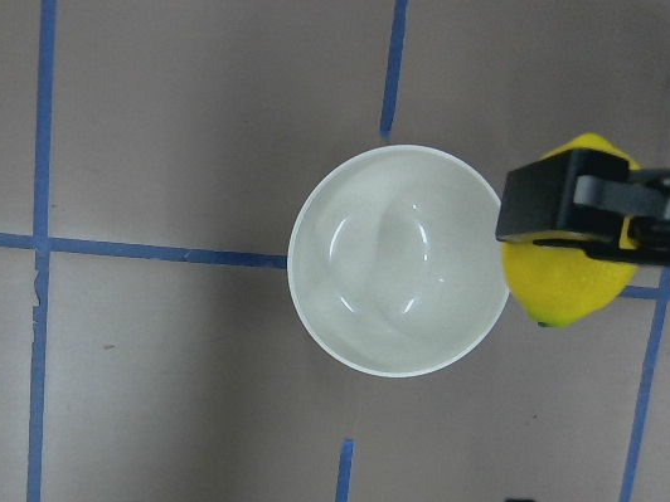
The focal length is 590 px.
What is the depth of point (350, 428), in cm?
47.7
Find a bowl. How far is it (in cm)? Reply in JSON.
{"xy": [398, 286], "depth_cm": 45.8}
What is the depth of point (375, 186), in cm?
43.5
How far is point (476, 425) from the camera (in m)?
0.49
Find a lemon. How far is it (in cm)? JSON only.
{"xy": [557, 283], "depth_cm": 30.0}
